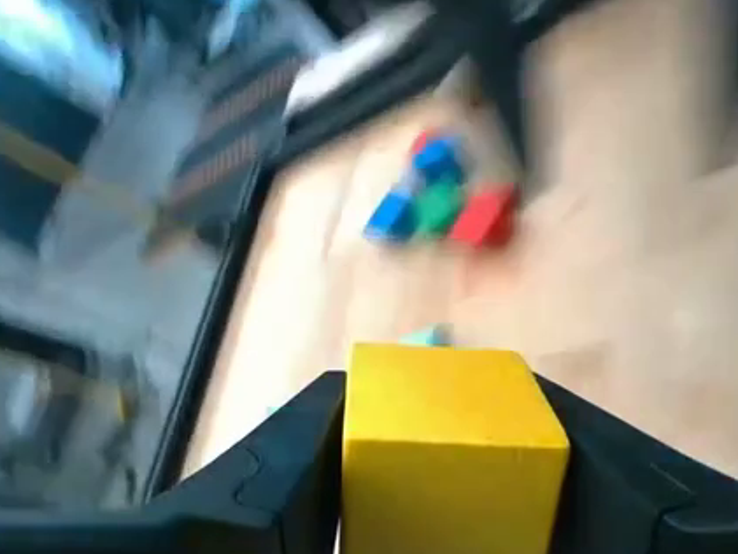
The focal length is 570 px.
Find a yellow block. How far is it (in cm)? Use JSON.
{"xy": [451, 468], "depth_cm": 7.6}
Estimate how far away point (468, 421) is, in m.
0.08
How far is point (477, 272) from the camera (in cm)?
36.2
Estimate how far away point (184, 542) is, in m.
0.04
